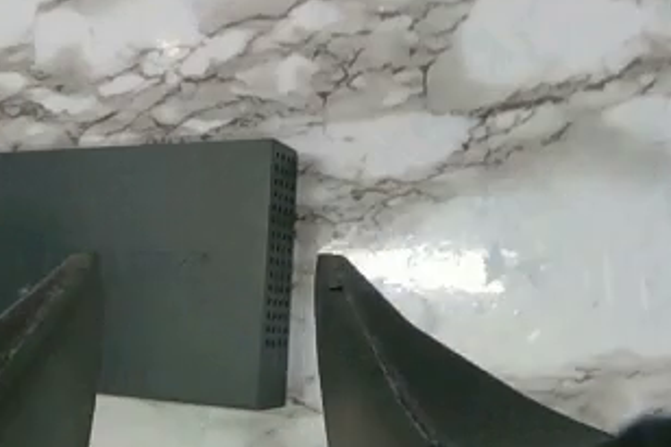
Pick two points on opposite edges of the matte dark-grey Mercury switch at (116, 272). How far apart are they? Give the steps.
Real size ≈ 9.7 cm
Endpoints: (110, 394), (123, 148)
Size in the image = √((123 - 110)² + (394 - 148)²) = 246 px
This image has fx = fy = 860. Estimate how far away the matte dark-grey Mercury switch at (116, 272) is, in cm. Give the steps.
Distance from the camera = focal length × real size / size in the image = 860 × 9.7 / 246 = 33.9 cm
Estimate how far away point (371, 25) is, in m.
0.340
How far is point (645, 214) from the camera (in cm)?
28.2
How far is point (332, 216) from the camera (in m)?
0.331
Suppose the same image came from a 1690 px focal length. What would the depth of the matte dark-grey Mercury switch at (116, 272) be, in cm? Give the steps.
Distance from the camera = focal length × real size / size in the image = 1690 × 9.7 / 246 = 66.6 cm
